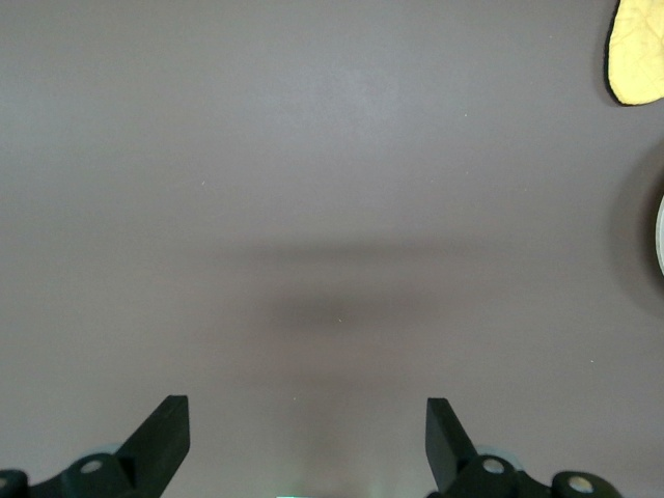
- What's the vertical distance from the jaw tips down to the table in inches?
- The tips are 16.5 in up.
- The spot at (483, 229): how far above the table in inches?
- It's 0.0 in up.
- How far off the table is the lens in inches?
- It's 22.2 in up.
